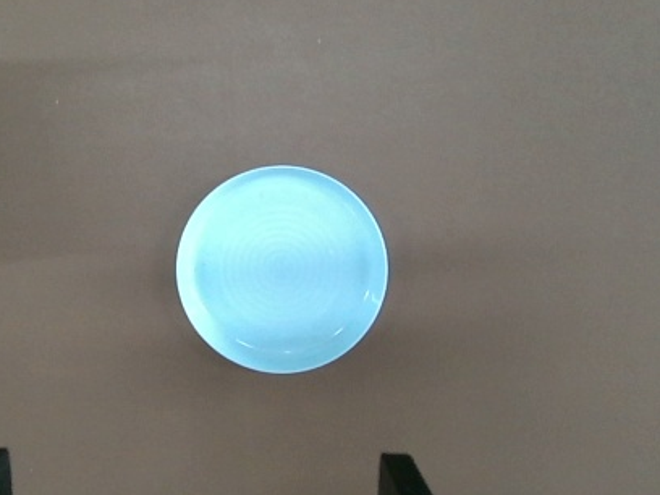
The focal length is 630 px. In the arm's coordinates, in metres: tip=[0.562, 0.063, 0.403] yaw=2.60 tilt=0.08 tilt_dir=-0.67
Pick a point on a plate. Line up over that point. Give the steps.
Plate: at (280, 269)
Where the gripper would land: (261, 258)
Gap right in the picture ≈ 0.018 m
Gap up in the picture ≈ -0.010 m
Picture right, in the arm's axes = (cos(yaw), sin(yaw)) = (cos(2.60), sin(2.60)) = (-0.857, 0.516)
Picture up, in the arm's axes = (-sin(yaw), cos(yaw)) = (-0.516, -0.857)
Move = gap right · picture right + gap up · picture up = 0.018 · (-0.857, 0.516) + (-0.010) · (-0.516, -0.857) = (-0.010, 0.018) m
Goal = tip + move = (0.562, 0.063) + (-0.010, 0.018) = (0.552, 0.081) m
Distance to move = √((-0.010)² + 0.018²) = 0.021 m
Lined up already (within 0.02 m)? 0.021 ≥ 0.02, so no
